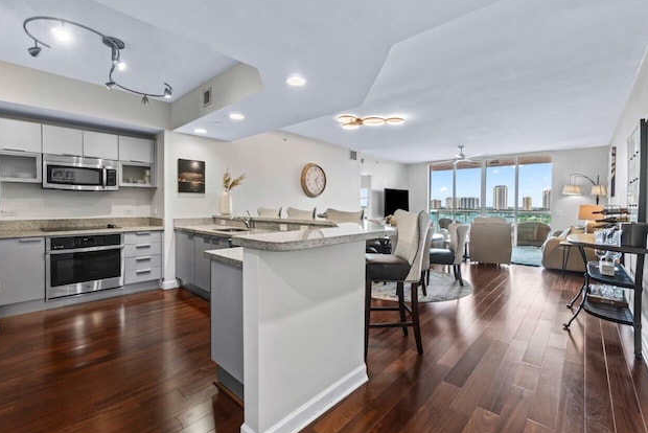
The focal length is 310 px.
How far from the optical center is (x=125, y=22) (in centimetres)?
250

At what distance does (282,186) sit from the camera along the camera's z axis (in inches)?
233

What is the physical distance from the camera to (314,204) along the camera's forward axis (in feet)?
21.6

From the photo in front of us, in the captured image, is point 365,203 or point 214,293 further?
point 365,203

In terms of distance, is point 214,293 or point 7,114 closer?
point 214,293

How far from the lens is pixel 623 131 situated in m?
4.43

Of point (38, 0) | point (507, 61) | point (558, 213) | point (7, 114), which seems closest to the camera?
point (38, 0)

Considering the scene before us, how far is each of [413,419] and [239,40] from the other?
2571 millimetres

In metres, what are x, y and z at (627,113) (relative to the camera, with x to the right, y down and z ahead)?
(3.98, -1.35, 4.09)

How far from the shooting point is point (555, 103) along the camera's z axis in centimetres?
422

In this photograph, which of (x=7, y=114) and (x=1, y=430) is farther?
(x=7, y=114)

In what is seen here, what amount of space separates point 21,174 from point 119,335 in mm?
2457

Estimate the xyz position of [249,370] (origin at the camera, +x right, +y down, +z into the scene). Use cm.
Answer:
(-37, 77, 156)

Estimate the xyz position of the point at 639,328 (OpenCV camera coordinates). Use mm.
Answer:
(2446, 872, 2420)

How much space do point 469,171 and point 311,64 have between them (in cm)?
850

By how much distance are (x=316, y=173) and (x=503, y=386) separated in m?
5.10

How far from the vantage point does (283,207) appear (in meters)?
5.96

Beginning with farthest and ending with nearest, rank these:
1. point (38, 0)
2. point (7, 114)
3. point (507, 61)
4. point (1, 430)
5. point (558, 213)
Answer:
point (558, 213) > point (7, 114) > point (507, 61) > point (38, 0) > point (1, 430)

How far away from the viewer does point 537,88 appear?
12.1 feet

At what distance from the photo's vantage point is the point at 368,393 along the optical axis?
78.2 inches

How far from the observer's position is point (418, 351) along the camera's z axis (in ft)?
8.27

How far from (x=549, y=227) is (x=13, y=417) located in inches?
391

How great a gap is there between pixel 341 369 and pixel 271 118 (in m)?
2.97
